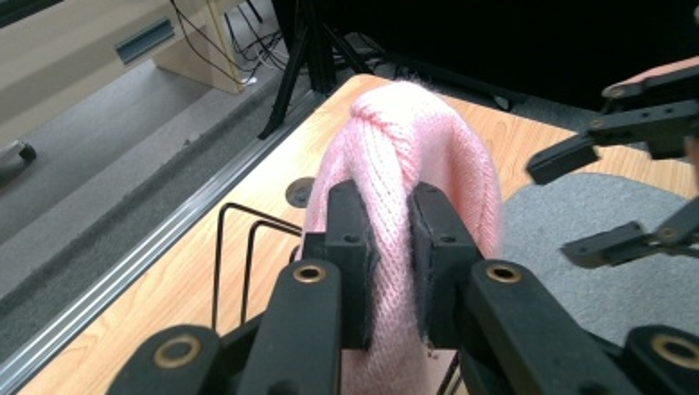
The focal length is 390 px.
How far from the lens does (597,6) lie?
3.441 feet

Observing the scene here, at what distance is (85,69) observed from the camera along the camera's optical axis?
3.714ft

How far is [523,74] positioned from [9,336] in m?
1.716

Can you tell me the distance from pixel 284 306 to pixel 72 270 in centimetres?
137.2

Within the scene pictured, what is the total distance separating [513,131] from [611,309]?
0.244m

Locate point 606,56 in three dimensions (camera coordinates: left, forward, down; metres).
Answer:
(-0.744, 1.127, -0.409)

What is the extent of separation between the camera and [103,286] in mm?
1097

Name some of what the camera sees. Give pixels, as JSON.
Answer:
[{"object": "pink knit", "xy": [419, 146]}]

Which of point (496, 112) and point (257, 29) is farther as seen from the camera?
point (257, 29)

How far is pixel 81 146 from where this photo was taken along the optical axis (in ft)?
4.952

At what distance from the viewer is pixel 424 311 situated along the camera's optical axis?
8.5cm

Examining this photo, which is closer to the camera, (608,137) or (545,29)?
(608,137)

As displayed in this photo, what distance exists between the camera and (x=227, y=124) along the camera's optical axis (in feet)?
4.998

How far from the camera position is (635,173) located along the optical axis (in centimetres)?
44.3

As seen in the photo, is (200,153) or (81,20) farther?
(200,153)

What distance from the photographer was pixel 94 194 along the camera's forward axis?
4.372 ft

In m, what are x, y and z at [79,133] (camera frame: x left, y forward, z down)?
(1.105, 1.560, -0.261)

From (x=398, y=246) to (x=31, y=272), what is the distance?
145.4 centimetres
